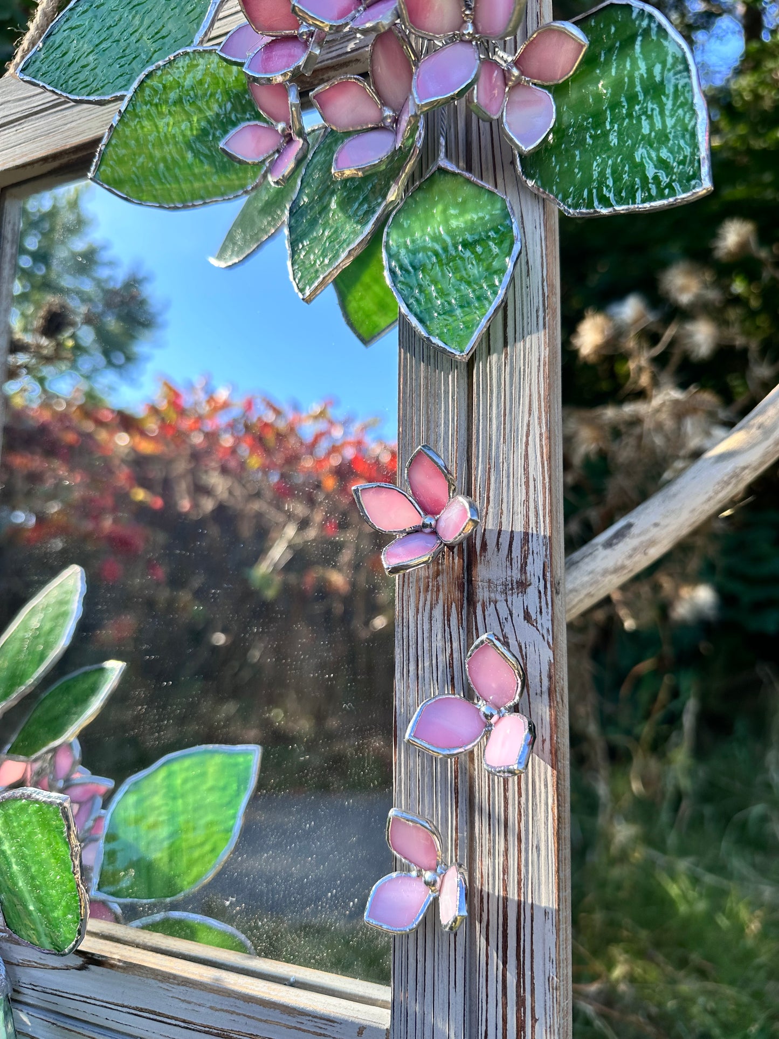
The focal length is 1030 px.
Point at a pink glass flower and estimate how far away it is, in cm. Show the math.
Location: (372, 107)
Edges: (347, 176), (400, 30)
Span in pixels = sqrt((400 - 347)^2 + (176 - 30)^2) = 155 px
True span ≈ 5.4 cm
Depth = focal length * true span / span in pixels = 1030 * 5.4 / 155 = 35.9 cm
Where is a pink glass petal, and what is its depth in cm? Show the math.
Location: (391, 70)
Edges: (384, 32), (397, 111)
Span in pixels = sqrt((397 - 384)^2 + (111 - 32)^2) = 80 px
True span ≈ 2.7 cm
Depth = focal length * true span / span in pixels = 1030 * 2.7 / 80 = 34.8 cm
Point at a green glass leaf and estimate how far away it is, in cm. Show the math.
Location: (451, 256)
Edges: (449, 352), (453, 167)
Span in pixels = sqrt((453 - 449)^2 + (352 - 167)^2) = 185 px
True span ≈ 6.3 cm
Depth = focal length * true span / span in pixels = 1030 * 6.3 / 185 = 35.1 cm
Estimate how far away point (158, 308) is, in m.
0.461
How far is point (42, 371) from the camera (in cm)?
50.7
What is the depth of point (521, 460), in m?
0.341
